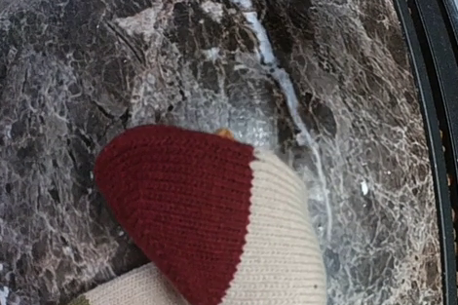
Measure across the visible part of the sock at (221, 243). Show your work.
Physical size ≈ 4.0 cm
Edges: (175, 286), (296, 176)
Apparent size = sqrt((296 - 175)^2 + (286 - 176)^2) = 164 px
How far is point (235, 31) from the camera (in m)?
0.12
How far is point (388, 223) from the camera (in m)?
0.13
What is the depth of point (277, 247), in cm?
7.5
